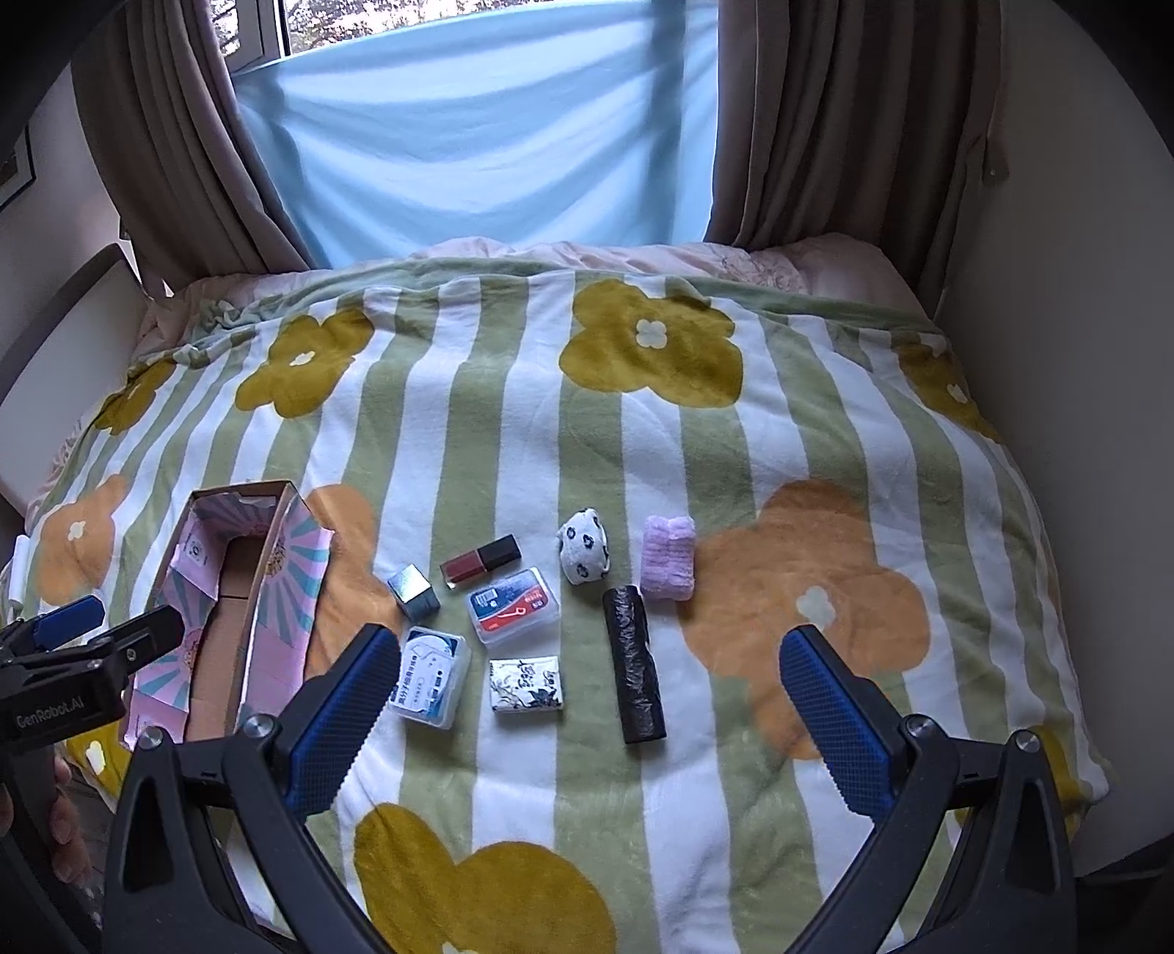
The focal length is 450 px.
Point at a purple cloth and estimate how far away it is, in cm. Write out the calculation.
Location: (668, 558)
Edge pixels: (665, 600), (669, 518)
Span in the image = √((669 - 665)² + (600 - 518)²) = 82 px
Real span ≈ 8.1 cm
Depth = focal length · real span / span in the image = 450 · 8.1 / 82 = 44.5 cm
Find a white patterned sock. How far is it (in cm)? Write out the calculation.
Location: (585, 547)
Edge pixels: (575, 513), (589, 582)
Span in the image = √((589 - 575)² + (582 - 513)²) = 70 px
Real span ≈ 7.0 cm
Depth = focal length · real span / span in the image = 450 · 7.0 / 70 = 45.0 cm
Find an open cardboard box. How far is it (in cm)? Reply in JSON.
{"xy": [221, 617], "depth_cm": 40.3}
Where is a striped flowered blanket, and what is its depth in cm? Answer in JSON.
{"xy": [514, 412], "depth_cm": 52.8}
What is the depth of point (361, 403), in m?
0.55
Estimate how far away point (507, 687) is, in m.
0.37
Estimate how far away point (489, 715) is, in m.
0.37
